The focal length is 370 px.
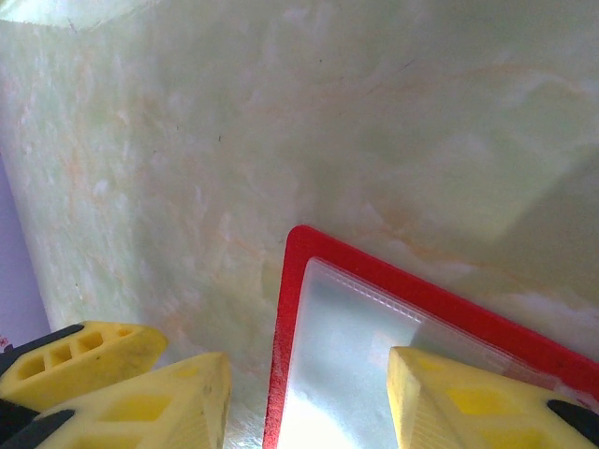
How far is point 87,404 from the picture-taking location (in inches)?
2.61

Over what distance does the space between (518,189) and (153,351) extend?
16.8 cm

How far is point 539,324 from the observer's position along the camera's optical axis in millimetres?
74

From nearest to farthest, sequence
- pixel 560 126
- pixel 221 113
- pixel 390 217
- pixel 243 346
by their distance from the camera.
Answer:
1. pixel 560 126
2. pixel 390 217
3. pixel 221 113
4. pixel 243 346

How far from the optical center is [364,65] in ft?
0.283

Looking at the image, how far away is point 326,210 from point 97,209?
191mm

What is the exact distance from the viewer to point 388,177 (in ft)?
0.292

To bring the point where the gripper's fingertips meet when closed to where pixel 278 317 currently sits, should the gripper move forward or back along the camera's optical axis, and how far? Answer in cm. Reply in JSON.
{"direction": "forward", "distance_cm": 3.8}

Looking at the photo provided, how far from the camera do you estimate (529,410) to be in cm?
6.1

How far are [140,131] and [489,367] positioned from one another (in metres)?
0.166

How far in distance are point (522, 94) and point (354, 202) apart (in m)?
0.045

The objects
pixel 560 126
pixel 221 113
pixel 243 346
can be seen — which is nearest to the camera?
pixel 560 126

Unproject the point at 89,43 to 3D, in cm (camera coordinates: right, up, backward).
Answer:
(-11.0, 9.4, -18.6)

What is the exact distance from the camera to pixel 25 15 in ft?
0.789

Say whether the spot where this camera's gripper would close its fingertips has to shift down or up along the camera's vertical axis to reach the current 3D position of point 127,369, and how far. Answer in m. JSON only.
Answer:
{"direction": "down", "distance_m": 0.031}

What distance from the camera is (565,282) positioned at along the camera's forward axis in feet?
0.226

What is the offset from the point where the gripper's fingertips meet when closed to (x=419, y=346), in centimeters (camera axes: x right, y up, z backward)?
(2.8, 0.5, 0.0)

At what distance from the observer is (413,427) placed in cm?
7.4

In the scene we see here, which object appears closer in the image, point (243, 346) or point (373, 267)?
point (373, 267)

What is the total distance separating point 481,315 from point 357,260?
33mm

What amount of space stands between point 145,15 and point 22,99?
0.227 metres

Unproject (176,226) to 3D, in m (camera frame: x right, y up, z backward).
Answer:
(-0.058, -0.001, -0.169)

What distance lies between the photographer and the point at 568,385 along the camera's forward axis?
72 mm

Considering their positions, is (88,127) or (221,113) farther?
(88,127)

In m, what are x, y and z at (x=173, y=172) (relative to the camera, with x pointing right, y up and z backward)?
(-0.056, 0.023, -0.159)

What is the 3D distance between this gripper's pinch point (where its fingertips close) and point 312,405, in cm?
4.5
